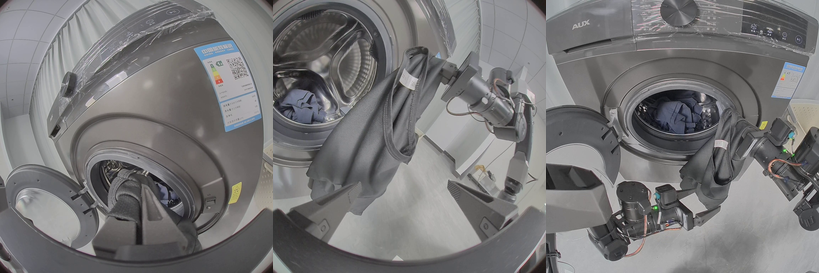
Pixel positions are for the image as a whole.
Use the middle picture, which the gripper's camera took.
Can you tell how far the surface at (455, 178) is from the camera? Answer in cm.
149.9 cm.
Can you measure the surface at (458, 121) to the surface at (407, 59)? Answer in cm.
247.2 cm.
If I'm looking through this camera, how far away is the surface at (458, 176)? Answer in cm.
159.3 cm.
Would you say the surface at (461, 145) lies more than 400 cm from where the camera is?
No.
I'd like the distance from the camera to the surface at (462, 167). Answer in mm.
1569 mm.
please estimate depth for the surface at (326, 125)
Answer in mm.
213 mm.
